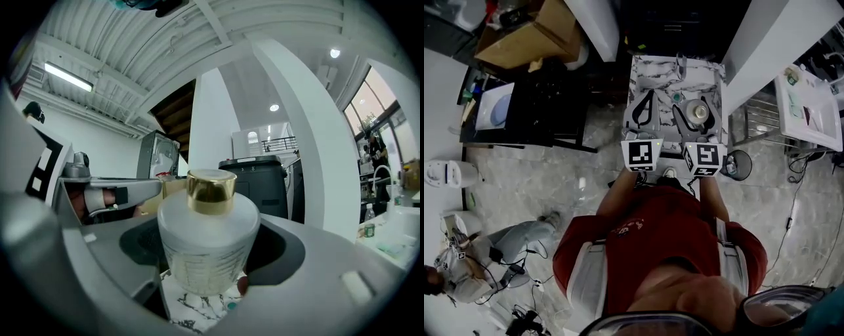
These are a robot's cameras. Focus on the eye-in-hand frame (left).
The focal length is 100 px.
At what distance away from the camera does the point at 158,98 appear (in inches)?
57.93

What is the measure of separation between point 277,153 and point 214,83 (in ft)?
13.10

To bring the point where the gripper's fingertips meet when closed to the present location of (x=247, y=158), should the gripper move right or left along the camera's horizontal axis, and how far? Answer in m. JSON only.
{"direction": "right", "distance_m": 0.261}

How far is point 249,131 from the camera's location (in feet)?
5.73

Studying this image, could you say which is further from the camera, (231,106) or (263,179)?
(231,106)

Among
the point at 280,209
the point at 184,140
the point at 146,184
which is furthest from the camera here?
the point at 184,140

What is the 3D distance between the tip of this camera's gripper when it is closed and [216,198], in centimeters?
5.0

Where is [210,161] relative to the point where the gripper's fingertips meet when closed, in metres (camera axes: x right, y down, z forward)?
(0.007, -0.105, 0.968)

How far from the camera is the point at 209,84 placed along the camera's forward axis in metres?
1.28

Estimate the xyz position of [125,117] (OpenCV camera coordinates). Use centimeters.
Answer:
(-223.0, -128.7, 201.9)

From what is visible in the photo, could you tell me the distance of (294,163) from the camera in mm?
779

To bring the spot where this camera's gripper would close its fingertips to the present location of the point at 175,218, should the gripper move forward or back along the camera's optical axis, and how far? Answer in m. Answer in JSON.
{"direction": "back", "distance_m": 0.038}

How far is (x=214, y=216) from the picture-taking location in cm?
6.9

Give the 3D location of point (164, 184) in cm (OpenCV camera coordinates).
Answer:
(-33.3, 13.7, 68.5)

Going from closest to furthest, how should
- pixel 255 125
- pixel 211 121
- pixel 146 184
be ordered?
1. pixel 146 184
2. pixel 211 121
3. pixel 255 125

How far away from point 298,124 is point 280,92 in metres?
0.33

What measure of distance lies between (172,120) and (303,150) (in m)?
2.25

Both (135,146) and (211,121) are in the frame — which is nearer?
(211,121)

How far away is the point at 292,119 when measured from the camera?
1.615 feet

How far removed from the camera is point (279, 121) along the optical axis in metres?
4.44

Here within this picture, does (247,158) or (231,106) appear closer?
(247,158)

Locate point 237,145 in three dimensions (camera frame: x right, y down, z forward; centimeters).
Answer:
(49.3, -37.7, 178.3)

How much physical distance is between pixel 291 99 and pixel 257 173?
516mm

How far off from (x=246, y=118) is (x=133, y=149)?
534.0 centimetres

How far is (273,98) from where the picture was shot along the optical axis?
370.2 centimetres

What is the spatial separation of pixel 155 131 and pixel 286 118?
19.262 feet

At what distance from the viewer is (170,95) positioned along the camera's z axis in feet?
5.54
